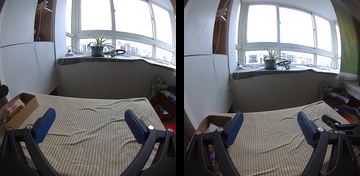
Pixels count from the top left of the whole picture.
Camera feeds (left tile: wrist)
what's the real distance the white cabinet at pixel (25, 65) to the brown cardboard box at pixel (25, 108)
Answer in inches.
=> 13.0 in
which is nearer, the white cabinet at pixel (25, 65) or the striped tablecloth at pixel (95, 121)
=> the striped tablecloth
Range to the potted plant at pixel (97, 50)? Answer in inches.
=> 30.8 in
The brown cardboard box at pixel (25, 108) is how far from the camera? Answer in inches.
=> 12.1 in
